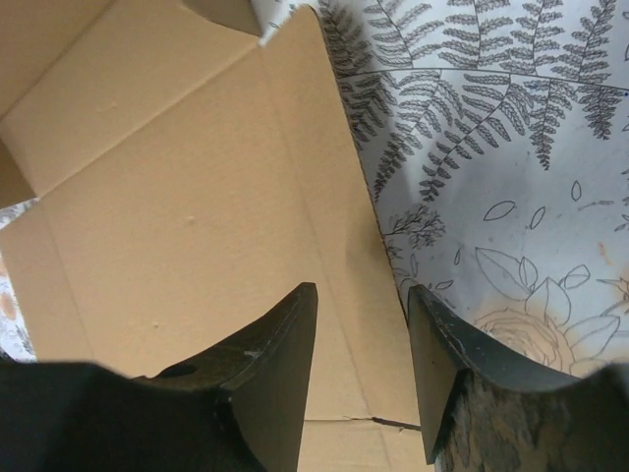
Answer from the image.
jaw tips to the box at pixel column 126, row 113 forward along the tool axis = 122 mm
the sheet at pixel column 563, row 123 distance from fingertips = 88 mm
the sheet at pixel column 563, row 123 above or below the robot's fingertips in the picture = above
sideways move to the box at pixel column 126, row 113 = left 131 mm
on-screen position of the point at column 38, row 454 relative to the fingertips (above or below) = below
